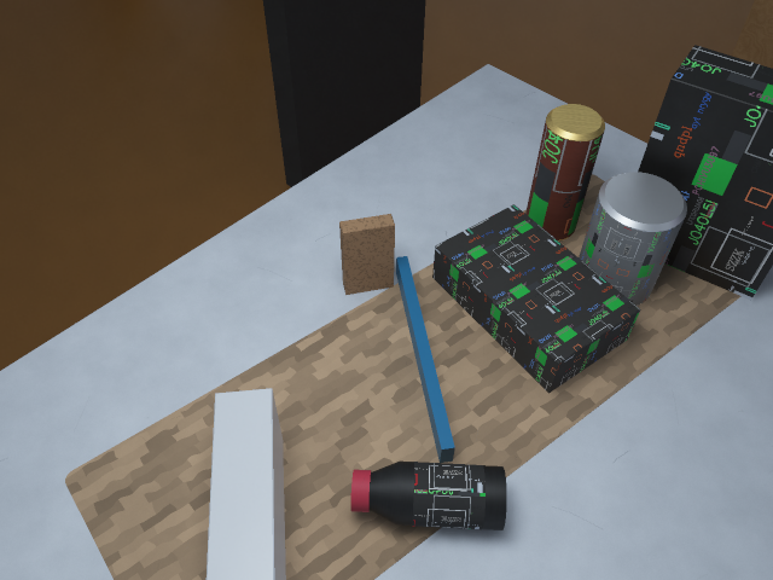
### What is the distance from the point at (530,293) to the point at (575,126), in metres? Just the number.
0.15

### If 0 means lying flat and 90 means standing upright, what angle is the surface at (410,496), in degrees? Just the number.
29

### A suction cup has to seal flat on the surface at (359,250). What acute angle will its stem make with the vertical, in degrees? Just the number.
90

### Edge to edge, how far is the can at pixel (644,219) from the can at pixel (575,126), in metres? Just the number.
0.03

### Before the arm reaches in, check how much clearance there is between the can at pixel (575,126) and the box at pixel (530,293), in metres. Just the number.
0.02

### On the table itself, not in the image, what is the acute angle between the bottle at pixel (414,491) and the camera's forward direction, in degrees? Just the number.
88

